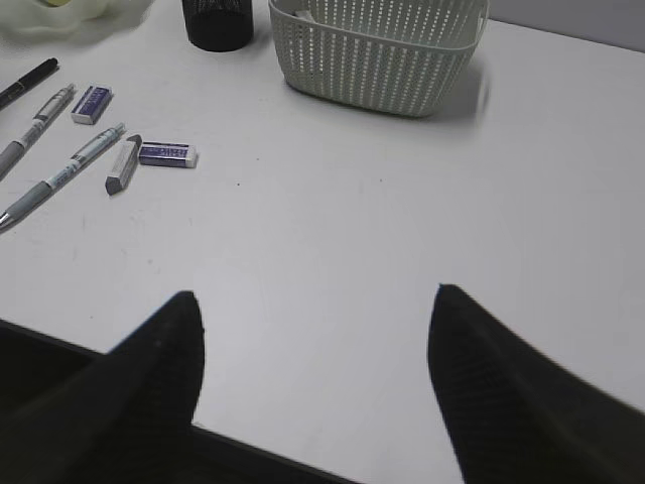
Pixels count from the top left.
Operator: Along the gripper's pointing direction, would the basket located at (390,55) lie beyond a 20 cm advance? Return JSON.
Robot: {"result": true}
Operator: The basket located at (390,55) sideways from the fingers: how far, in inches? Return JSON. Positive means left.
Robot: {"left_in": -3}
